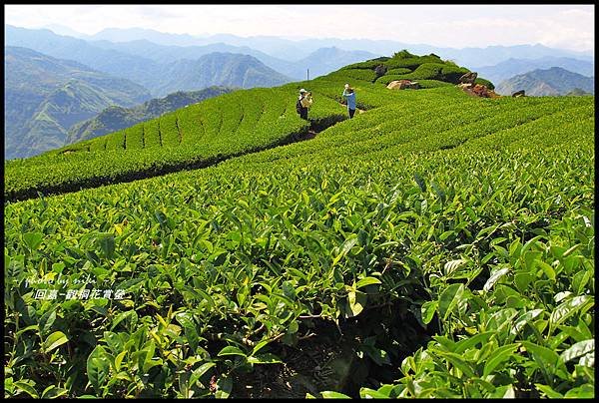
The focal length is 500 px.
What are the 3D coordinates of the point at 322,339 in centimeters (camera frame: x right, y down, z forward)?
(13, 78, 281)

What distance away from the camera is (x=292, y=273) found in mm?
2891

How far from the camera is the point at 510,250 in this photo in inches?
109

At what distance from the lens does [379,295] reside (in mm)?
2883

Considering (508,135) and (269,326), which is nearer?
(269,326)

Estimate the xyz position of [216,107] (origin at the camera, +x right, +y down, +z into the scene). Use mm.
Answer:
(-5571, -6305, 33188)

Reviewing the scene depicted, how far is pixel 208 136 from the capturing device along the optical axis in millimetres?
27812

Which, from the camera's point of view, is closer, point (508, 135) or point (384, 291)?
point (384, 291)

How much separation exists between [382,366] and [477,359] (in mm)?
1104

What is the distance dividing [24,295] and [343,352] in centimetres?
174

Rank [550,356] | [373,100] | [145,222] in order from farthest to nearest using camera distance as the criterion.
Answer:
[373,100], [145,222], [550,356]

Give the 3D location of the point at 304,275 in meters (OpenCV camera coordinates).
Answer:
(0.03, 0.41, 2.75)

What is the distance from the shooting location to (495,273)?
2514mm

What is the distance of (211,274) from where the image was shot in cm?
279

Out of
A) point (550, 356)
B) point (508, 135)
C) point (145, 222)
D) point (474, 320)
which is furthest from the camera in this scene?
point (508, 135)

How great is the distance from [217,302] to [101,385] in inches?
26.8

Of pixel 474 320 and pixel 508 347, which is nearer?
pixel 508 347

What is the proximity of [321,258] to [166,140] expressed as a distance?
27.6m

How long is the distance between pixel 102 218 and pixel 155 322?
214 cm

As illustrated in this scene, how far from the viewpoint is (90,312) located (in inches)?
105

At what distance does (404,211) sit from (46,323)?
2539mm

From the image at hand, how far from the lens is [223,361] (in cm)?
238

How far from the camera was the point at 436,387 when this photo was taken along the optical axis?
1854 millimetres
